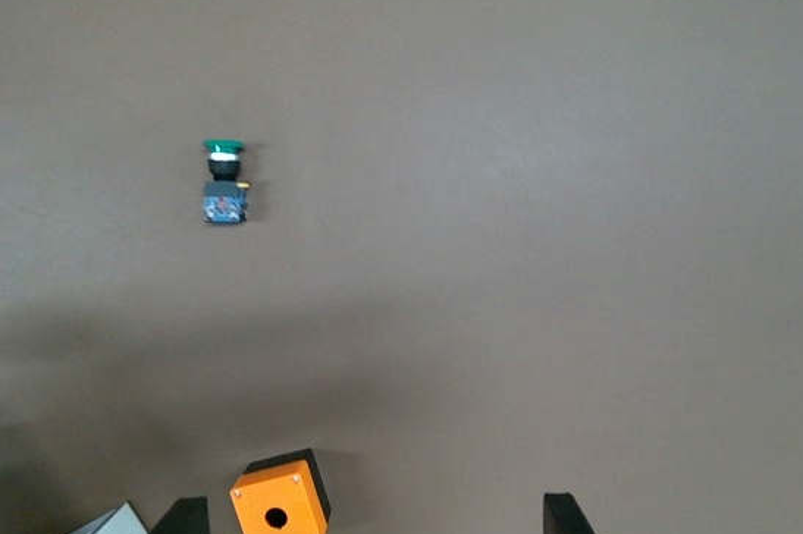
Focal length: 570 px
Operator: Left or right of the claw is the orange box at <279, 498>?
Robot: Confirmed: left.
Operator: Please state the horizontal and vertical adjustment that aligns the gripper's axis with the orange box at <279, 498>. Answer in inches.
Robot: It's 4.6 in left and 6.9 in down in the gripper's frame.
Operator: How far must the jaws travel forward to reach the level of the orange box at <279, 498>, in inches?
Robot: Roughly 14.4 in.
